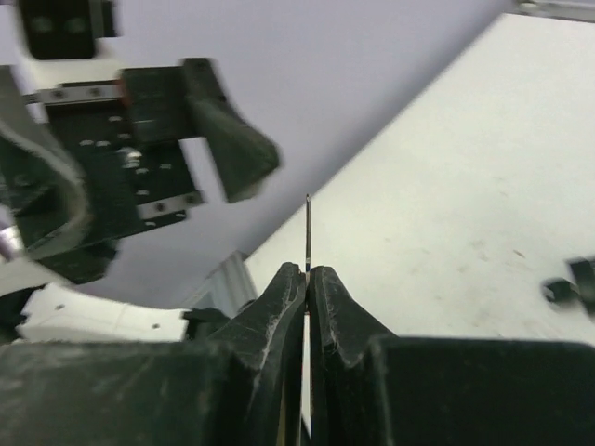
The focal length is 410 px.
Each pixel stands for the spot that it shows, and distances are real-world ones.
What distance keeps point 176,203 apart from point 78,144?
0.06 meters

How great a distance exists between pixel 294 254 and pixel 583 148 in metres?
0.47

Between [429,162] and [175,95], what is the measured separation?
48.8 cm

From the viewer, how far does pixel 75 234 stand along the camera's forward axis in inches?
7.30

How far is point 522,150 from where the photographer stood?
55.0 cm

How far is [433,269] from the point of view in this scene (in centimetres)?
53.6

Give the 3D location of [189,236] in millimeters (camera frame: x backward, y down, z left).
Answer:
(-817, 27, 215)

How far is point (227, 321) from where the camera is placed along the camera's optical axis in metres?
0.58

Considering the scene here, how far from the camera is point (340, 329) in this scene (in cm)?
8.4

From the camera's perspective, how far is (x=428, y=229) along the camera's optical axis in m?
0.58

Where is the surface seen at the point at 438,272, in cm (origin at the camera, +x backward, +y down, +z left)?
(-53.0, 6.6, -18.8)

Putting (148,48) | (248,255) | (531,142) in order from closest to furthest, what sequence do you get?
1. (531,142)
2. (148,48)
3. (248,255)

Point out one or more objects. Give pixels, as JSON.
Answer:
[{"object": "key", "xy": [308, 232]}]

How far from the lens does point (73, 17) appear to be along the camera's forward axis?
0.24 meters

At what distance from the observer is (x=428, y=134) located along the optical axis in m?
0.70

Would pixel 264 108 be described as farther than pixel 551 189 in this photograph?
Yes

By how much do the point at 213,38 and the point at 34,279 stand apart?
1.456 ft

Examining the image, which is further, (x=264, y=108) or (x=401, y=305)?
(x=264, y=108)
